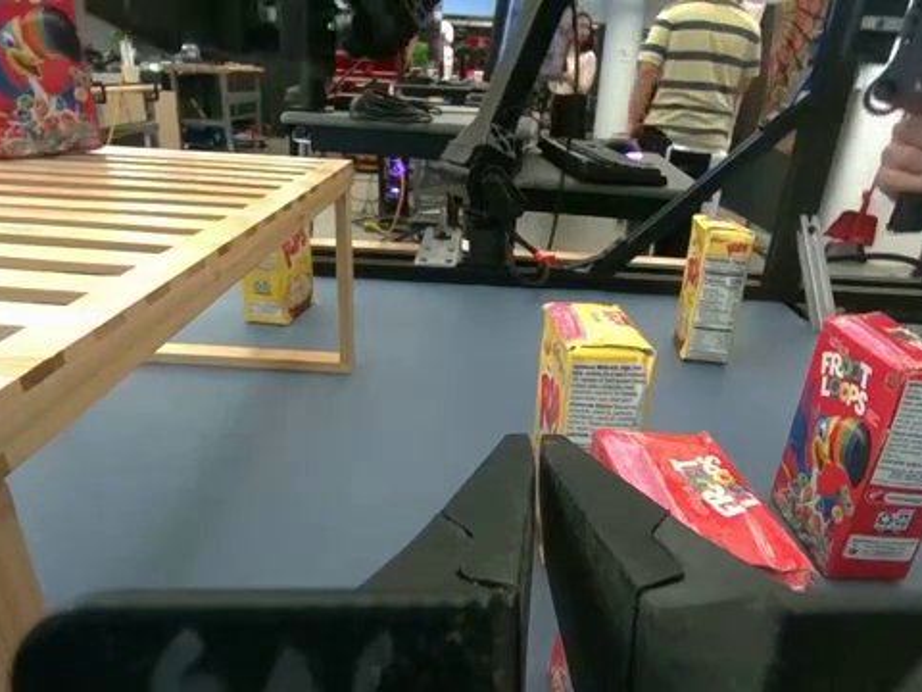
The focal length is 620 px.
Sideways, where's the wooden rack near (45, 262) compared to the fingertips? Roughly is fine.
15 centimetres to the left.

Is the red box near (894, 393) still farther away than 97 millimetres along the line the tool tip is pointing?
yes

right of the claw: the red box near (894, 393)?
yes

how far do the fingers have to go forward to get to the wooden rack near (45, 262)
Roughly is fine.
Estimated 10 centimetres.

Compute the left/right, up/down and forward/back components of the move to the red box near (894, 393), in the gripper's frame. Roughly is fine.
The gripper should go 18 centimetres to the right, 6 centimetres down and 17 centimetres forward.

